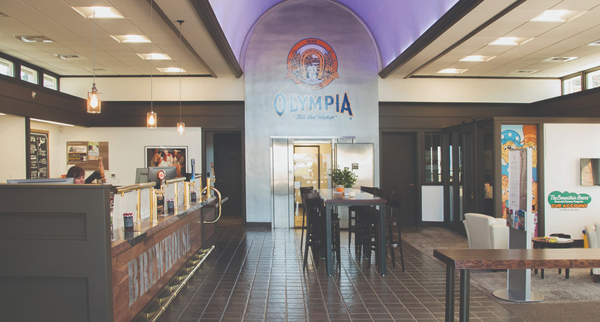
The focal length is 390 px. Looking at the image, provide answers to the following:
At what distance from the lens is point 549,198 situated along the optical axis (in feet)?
23.1

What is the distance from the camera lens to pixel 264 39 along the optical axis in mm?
8985

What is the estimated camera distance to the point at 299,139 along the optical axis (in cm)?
893

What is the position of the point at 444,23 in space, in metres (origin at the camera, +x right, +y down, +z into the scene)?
(2.09, -1.98, 5.61)

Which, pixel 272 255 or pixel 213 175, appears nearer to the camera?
pixel 272 255

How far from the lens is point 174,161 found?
903 cm

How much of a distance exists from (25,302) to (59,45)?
523 cm

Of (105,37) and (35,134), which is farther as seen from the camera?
(35,134)

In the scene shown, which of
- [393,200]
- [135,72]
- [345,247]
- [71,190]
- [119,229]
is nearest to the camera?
[71,190]

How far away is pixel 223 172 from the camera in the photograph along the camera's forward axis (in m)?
10.6

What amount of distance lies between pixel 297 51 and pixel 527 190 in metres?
5.95

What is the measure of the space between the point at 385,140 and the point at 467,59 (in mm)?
2658

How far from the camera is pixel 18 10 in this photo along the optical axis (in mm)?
4978

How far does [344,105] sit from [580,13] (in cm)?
475

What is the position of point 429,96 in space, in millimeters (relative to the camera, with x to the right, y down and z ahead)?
(3093, -1547, 9253)

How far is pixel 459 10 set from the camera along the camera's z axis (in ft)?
16.8

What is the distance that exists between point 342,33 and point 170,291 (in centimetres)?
691

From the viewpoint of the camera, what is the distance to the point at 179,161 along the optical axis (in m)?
9.03

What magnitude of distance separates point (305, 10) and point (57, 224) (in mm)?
7632

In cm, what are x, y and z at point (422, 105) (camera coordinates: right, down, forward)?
(293, -132, 931)

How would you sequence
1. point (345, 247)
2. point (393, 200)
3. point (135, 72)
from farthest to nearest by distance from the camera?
point (135, 72) > point (345, 247) > point (393, 200)

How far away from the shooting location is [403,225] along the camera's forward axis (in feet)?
31.0

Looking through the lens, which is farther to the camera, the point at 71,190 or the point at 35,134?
the point at 35,134
